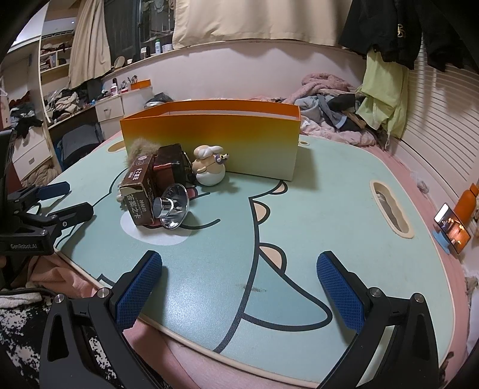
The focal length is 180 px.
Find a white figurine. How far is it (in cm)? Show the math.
Pixel: (210, 168)
Opposite edges: (207, 186), (212, 146)
Apparent span = √((212 - 207)² + (186 - 146)²) = 40 px
Physical span ≈ 4.0 cm
Depth = focal length · physical span / apparent span = 180 · 4.0 / 40 = 18.0 cm
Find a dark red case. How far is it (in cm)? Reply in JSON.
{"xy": [169, 166], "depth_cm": 15.4}
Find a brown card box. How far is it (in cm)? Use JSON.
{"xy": [141, 194], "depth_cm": 12.9}
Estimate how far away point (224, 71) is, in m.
1.21
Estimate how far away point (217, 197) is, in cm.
17.2
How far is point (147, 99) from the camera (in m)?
1.25
